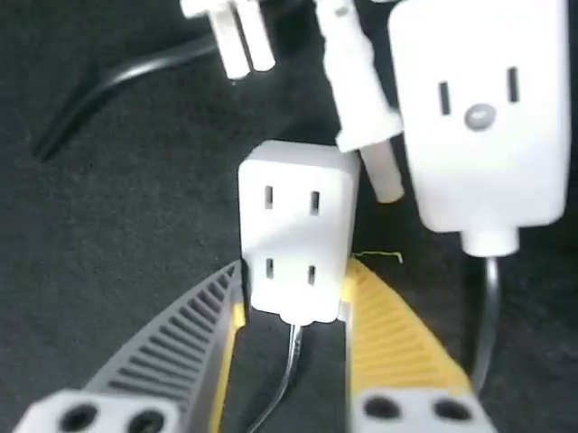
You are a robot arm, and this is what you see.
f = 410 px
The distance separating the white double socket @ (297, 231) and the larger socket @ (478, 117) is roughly 2.2 inches.
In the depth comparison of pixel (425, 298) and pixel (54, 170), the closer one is pixel (425, 298).
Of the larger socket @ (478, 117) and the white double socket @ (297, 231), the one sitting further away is the white double socket.
